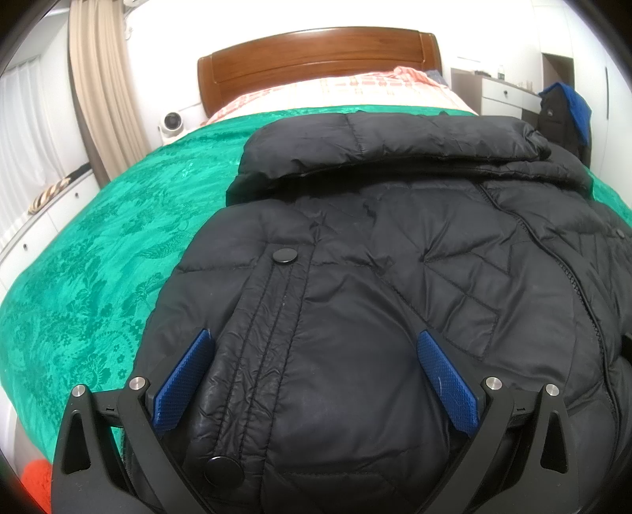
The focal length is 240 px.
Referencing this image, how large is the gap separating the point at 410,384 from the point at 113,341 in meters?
0.22

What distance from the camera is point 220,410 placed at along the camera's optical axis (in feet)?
0.26

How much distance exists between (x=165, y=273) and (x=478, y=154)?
322 mm

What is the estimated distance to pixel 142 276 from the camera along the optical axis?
0.20 m

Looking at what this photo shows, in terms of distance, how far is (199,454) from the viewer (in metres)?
0.06

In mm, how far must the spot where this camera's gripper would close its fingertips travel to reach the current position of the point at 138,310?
156

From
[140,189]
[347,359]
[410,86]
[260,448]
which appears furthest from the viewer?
[410,86]

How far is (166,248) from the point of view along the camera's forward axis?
22.3 centimetres

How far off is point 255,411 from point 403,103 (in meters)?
1.29

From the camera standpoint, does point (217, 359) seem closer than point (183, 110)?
Yes

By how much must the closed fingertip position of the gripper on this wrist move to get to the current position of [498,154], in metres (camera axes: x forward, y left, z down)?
(0.047, -0.191, -0.147)

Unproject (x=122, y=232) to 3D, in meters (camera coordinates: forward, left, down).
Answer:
(0.262, 0.270, -0.042)

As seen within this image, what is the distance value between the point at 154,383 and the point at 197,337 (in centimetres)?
3.3

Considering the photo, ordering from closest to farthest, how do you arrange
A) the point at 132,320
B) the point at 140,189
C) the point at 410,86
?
the point at 132,320 < the point at 140,189 < the point at 410,86

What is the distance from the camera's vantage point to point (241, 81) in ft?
4.30

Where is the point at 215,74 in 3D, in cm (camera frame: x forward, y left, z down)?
(126.2, 71.8, -136.8)

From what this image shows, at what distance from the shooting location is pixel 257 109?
41.88 inches

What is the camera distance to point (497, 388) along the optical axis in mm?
53

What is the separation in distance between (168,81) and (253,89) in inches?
31.90

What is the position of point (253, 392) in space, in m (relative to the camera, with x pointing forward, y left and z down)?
(0.090, 0.026, 0.055)

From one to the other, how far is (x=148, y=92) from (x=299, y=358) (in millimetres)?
2398

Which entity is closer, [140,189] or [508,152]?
[508,152]

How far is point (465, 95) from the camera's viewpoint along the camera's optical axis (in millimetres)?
1150

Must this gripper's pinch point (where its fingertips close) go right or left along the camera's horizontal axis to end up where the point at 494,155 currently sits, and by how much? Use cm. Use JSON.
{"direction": "right", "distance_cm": 18.4}

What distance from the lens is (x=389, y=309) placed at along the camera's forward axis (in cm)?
11.7

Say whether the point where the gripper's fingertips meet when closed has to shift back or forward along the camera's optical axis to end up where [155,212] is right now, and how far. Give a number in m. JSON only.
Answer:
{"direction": "forward", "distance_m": 0.156}

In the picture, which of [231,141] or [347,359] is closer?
[347,359]
